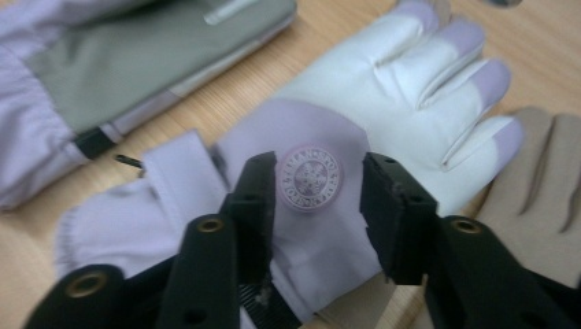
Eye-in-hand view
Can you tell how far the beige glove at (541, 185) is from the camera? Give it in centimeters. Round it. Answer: Close to 17 centimeters.
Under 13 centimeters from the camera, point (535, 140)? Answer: no
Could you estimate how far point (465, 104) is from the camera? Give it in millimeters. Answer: Maybe 145 millimeters.
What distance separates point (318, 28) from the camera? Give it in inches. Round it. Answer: Roughly 9 inches from the viewpoint.
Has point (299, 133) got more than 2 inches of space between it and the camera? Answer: yes
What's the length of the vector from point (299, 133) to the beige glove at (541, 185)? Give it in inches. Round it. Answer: About 6 inches.
